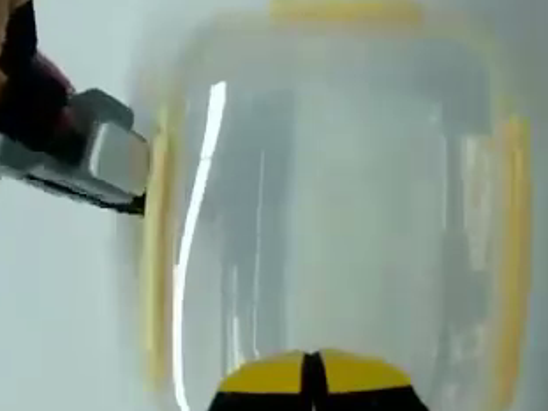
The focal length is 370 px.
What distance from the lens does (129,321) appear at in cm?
22.3

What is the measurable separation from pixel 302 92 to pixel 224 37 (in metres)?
0.066

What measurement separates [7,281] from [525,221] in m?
0.379

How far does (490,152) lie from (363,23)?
0.112 meters

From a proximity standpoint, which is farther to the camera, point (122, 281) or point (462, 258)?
point (122, 281)

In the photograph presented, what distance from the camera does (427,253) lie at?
19.4cm

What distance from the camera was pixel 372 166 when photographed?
20.2cm

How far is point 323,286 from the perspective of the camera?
20.3cm

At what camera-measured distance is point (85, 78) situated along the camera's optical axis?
0.241 m

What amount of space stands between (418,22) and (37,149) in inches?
8.61

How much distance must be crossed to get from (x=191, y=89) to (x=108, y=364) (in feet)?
0.639

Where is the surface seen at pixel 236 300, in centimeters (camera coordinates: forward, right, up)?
(21.1, -2.2, -5.5)

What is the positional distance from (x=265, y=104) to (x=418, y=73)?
9.5 cm

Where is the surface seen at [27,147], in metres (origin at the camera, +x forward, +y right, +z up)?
(0.102, -0.082, 0.017)

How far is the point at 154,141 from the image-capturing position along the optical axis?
8.91 inches

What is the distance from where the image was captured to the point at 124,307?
224 millimetres

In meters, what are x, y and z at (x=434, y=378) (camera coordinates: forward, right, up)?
(0.189, 0.092, -0.105)

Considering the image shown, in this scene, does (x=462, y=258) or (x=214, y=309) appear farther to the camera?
(x=214, y=309)

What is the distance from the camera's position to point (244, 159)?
8.47 inches

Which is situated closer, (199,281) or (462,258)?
(462,258)

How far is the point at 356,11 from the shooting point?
209 millimetres
